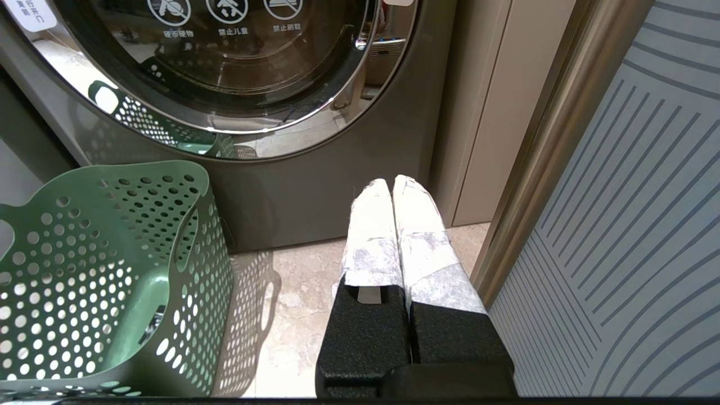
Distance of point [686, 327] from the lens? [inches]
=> 9.3
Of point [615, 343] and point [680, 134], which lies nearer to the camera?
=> point [680, 134]
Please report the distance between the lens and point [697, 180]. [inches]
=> 8.5
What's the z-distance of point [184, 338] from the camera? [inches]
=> 20.7
